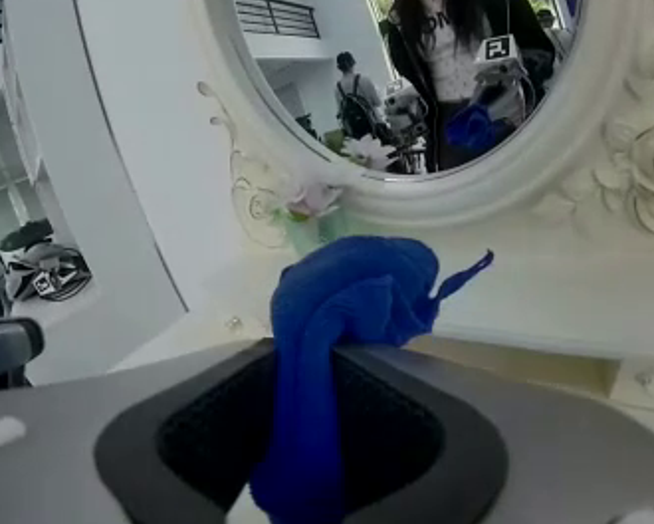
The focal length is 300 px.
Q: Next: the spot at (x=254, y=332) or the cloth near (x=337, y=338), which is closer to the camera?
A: Going with the cloth near (x=337, y=338).
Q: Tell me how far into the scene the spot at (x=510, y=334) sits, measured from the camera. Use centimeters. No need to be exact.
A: Roughly 24 centimeters from the viewpoint.
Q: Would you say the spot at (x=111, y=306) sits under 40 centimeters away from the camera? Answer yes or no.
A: No.
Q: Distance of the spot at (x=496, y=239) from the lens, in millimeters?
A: Around 312 millimeters.
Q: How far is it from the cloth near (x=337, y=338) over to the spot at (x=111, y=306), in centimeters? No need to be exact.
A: Estimated: 109 centimeters.
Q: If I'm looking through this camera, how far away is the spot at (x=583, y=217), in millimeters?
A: It's about 251 millimeters away.
